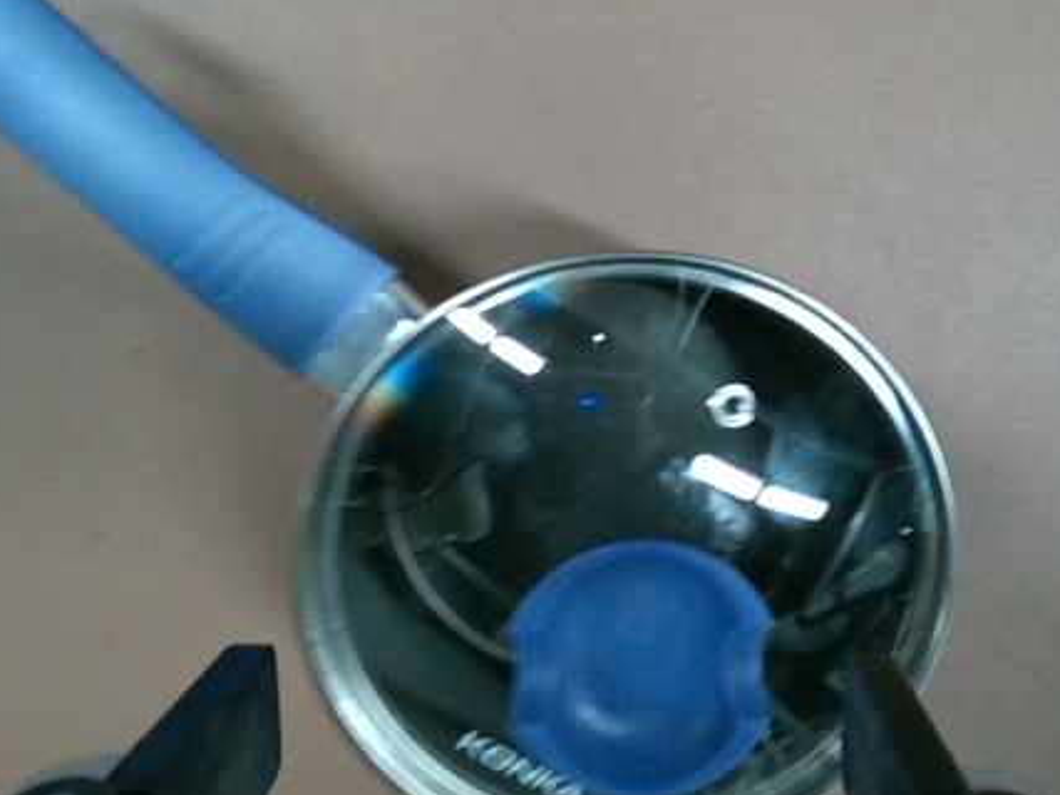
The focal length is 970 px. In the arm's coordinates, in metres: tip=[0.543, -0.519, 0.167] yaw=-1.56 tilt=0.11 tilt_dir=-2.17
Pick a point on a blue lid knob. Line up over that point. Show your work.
Blue lid knob: pixel (641, 699)
Spot straight below the gripper: (558, 616)
Error right in the picture: about 0.017 m
Error up in the picture: about -0.019 m
Picture right, in the arm's axes = (cos(yaw), sin(yaw)) = (cos(-1.56), sin(-1.56)) = (0.011, -1.000)
Picture up, in the arm's axes = (-sin(yaw), cos(yaw)) = (1.000, 0.011)
Move = error right * picture right + error up * picture up = 0.017 * (0.011, -1.000) + (-0.019) * (1.000, 0.011) = (-0.019, -0.017) m
New position = tip + move = (0.543, -0.519) + (-0.019, -0.017) = (0.524, -0.536) m
Distance to move = sqrt((-0.019)^2 + (-0.017)^2) = 0.025 m
Lined up already (within 0.02 m)? 0.025 >= 0.02, so no
